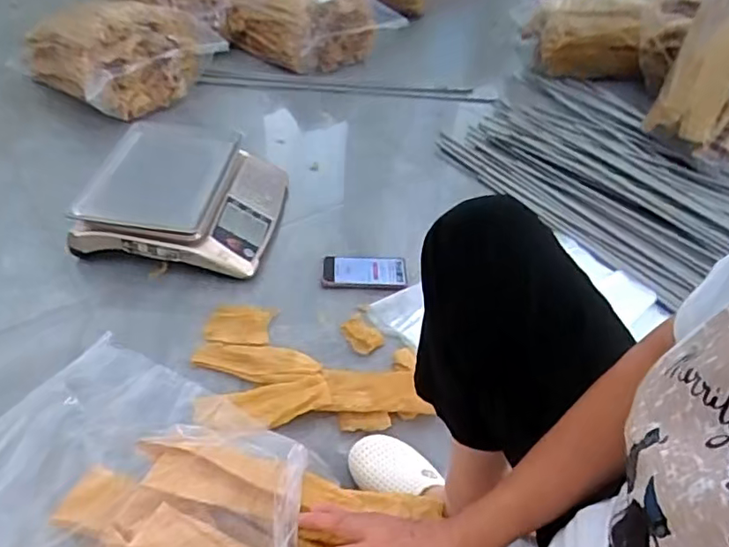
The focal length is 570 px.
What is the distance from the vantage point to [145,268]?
1.051 metres

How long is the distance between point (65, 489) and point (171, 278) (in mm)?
413

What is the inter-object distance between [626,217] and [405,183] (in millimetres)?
513

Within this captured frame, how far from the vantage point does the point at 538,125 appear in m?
1.459

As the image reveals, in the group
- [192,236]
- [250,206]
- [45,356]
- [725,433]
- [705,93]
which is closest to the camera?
[725,433]

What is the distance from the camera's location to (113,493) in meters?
0.695

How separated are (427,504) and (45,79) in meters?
1.450

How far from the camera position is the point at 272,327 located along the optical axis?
3.172 ft

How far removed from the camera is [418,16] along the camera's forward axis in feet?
6.218

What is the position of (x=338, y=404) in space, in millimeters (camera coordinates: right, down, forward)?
(-39, 195, 852)

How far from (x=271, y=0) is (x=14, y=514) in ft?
5.349

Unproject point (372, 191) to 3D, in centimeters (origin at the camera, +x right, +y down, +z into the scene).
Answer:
(1.9, -19.8, 137.7)

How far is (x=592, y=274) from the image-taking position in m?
1.121

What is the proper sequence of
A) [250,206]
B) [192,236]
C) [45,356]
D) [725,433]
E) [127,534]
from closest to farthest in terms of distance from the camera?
[725,433] < [127,534] < [45,356] < [192,236] < [250,206]

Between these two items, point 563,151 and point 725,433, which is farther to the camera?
point 563,151

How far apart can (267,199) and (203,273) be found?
22.9 cm

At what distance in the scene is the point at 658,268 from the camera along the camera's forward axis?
1131 millimetres

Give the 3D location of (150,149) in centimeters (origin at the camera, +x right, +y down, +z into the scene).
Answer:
(-45.5, -26.3, 121.7)

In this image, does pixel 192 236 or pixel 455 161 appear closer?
pixel 192 236

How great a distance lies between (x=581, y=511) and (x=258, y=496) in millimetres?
374

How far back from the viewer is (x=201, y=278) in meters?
1.039

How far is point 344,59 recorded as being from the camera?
1.732 meters

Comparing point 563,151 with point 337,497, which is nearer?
point 337,497
